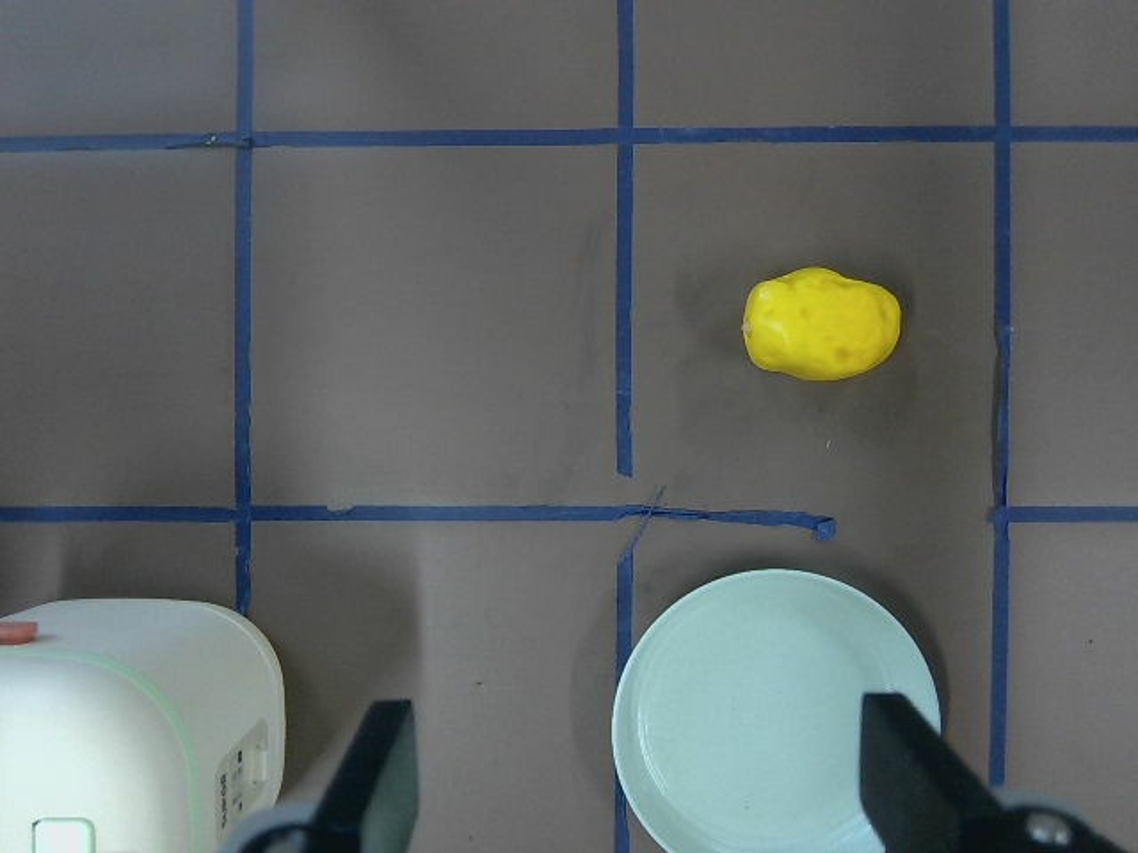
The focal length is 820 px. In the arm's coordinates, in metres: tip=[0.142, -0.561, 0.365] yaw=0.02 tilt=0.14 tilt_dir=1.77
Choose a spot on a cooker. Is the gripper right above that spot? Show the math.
Cooker: at (127, 731)
Where the gripper would land: (609, 541)
Offset right in the image ≈ -0.216 m
Offset up in the image ≈ -0.064 m
Image right, in the arm's axes = (cos(yaw), sin(yaw)) = (cos(0.02), sin(0.02)) = (1.000, 0.020)
Image up, in the arm's axes = (-sin(yaw), cos(yaw)) = (-0.020, 1.000)
Move = offset right × image right + offset up × image up = -0.216 × (1.000, 0.020) + (-0.064) × (-0.020, 1.000) = (-0.215, -0.068) m
Target = tip + move = (0.142, -0.561) + (-0.215, -0.068) = (-0.073, -0.629) m
Length of the move = √((-0.215)² + (-0.068)²) = 0.225 m
Lined up (within 0.02 m)? 0.225 ≥ 0.02, so no
